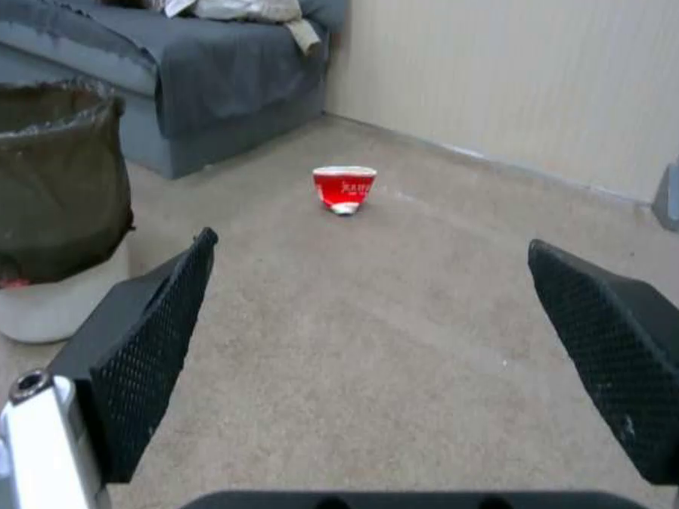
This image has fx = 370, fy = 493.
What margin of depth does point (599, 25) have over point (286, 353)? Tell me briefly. Looks like 47.4 centimetres.
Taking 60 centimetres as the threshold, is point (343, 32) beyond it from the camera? Yep
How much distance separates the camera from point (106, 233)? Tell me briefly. That's 57.7 centimetres.
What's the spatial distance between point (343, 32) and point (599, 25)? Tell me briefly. Just about 83.9 centimetres.
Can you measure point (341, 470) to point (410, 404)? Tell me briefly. 12.7 centimetres
